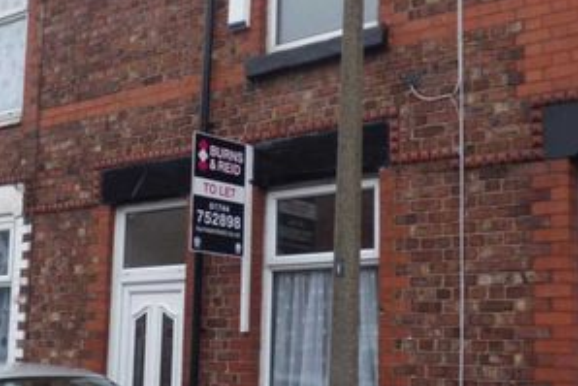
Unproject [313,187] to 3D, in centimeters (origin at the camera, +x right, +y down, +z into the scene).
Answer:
(19, -4, 828)

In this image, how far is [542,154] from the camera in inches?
272

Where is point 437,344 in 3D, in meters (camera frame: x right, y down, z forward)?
(0.99, 1.02, 7.17)

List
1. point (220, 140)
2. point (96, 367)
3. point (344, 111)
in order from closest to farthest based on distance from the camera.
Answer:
point (344, 111) < point (220, 140) < point (96, 367)

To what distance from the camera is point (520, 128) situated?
7049 mm

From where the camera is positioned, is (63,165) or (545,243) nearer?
(545,243)

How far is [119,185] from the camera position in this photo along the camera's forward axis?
947 cm

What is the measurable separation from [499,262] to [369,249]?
3.83 ft

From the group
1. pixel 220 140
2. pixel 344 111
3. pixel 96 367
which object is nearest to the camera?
pixel 344 111

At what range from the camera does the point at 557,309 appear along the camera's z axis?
21.8 ft

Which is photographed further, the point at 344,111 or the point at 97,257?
the point at 97,257

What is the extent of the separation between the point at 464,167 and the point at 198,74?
9.29 ft

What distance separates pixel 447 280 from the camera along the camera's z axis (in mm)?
7216

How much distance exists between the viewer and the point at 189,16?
933 cm

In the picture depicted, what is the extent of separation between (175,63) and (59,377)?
3.61 meters

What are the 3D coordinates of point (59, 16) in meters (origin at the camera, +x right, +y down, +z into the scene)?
(-2.36, -1.81, 10.60)

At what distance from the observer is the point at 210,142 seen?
6.97 metres

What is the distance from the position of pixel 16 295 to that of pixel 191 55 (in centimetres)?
310

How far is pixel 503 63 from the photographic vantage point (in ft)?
23.7

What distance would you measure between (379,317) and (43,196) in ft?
13.7

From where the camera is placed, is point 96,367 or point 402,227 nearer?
point 402,227

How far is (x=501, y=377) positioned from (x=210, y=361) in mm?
2624

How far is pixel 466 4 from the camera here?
7514 mm
